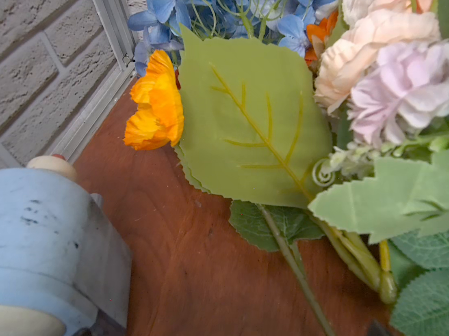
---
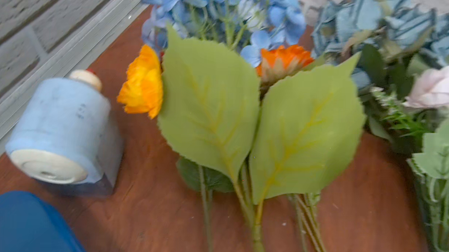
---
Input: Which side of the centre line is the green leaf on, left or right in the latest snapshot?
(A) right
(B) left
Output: A
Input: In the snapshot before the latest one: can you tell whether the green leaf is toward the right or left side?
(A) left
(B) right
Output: B
